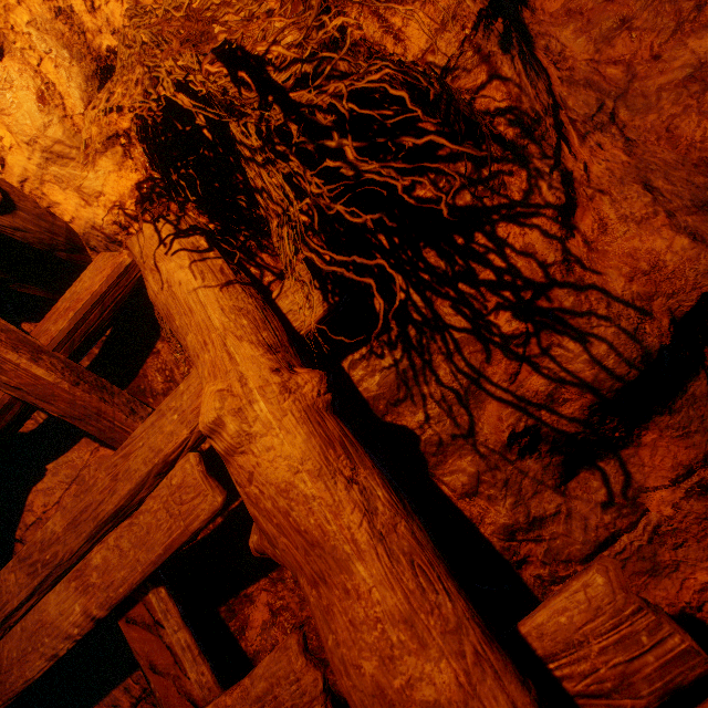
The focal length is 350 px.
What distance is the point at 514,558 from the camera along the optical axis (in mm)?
1256

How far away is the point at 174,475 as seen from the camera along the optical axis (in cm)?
137

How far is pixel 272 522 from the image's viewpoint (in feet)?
2.88

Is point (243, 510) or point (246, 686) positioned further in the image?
point (243, 510)

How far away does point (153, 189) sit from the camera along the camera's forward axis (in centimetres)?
139

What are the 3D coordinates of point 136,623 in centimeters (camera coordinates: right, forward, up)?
(-85, 138, -105)

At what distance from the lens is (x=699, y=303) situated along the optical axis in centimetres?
115

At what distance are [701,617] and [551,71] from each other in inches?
79.0

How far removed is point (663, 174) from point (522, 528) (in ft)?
4.41

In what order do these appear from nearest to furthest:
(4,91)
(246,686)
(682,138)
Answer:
(246,686), (4,91), (682,138)

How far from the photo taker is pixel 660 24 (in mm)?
1310

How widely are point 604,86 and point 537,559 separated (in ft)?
5.91

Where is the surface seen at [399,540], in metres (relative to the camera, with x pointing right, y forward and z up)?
(0.11, 0.81, -0.43)

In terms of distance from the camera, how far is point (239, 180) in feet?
5.23

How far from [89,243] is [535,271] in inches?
72.9

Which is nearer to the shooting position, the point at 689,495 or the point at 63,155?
the point at 689,495

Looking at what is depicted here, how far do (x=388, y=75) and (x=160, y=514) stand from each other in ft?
6.10

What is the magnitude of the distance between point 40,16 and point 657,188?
85.4 inches

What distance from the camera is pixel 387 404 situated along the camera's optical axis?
143 centimetres

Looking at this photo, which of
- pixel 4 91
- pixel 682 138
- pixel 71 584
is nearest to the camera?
pixel 4 91

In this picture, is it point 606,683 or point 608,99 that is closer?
point 606,683

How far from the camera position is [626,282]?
121 centimetres

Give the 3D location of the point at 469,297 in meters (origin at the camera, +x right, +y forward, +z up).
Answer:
(0.46, 1.40, 0.23)
